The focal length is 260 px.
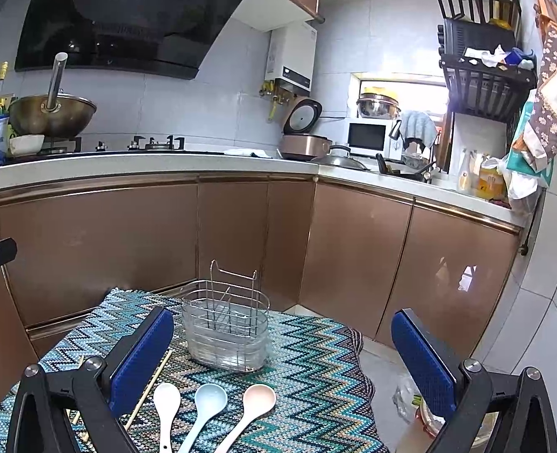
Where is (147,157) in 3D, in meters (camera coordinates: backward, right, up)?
(-0.549, -0.317, 0.170)

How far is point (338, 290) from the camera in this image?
3.726ft

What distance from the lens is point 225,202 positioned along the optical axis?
789 mm

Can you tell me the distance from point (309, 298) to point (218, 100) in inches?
45.80

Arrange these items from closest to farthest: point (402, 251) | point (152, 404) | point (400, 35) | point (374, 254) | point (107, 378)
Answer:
1. point (107, 378)
2. point (152, 404)
3. point (402, 251)
4. point (374, 254)
5. point (400, 35)

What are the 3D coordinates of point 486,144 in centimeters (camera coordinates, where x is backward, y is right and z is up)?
(-100.8, 114.0, 46.7)

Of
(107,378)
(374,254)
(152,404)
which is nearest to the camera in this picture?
(107,378)

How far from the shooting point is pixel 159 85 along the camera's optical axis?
0.990m

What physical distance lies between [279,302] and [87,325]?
895mm

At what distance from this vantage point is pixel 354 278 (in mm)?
1073

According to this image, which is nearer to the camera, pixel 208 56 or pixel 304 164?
pixel 304 164

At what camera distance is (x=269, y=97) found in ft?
4.986

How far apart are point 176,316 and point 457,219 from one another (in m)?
0.934

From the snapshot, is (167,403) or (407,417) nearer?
(167,403)

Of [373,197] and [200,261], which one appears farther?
[373,197]

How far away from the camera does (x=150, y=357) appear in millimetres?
87

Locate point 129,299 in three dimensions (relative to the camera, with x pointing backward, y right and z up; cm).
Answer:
(-53.4, -36.8, -17.5)

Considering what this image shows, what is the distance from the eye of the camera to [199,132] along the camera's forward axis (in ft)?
4.064

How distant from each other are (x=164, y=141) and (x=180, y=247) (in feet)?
2.229

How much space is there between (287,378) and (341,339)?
0.543ft

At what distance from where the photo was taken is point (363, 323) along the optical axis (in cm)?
106.4

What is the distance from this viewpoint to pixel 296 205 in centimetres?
107.7

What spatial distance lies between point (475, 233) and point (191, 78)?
1.395m
